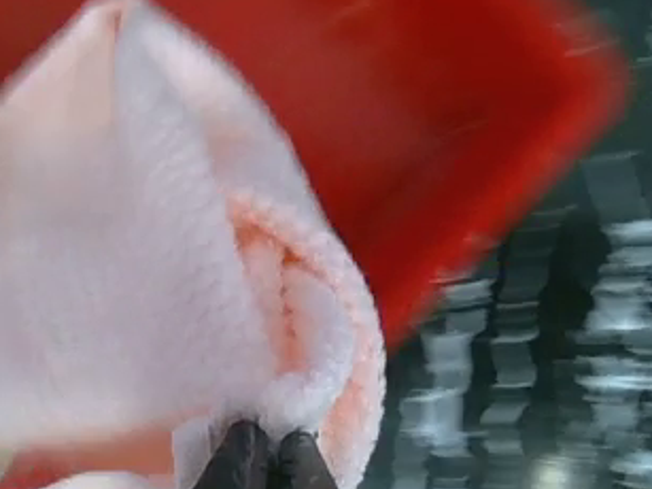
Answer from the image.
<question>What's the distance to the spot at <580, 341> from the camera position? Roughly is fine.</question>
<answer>0.46 m.</answer>
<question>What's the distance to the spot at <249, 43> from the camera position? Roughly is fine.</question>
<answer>0.42 m.</answer>
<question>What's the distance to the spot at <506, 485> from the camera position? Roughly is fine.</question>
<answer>0.44 m.</answer>
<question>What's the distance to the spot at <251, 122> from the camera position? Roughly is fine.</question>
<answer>0.21 m.</answer>
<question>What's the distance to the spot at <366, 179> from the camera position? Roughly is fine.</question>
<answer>0.43 m.</answer>
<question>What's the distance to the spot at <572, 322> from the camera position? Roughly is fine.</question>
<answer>0.46 m.</answer>
